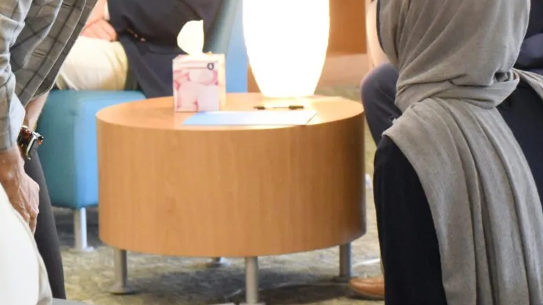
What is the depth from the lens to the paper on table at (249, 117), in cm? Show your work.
Opposite edges: (187, 118), (313, 117)
Actual size across the line of sight: about 31.2 cm
Size in pixels = sqrt((313 - 187)^2 + (118 - 117)^2) = 126 px
Focal length: about 2390 px
Depth = focal length * actual size / size in pixels = 2390 * 31.2 / 126 = 591.8 cm
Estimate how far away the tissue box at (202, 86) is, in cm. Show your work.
Opposite edges: (202, 53), (202, 111)
Actual size across the line of sight: about 14.9 cm
Size in pixels = 111 - 53 = 58 px
Depth = focal length * actual size / size in pixels = 2390 * 14.9 / 58 = 614.0 cm
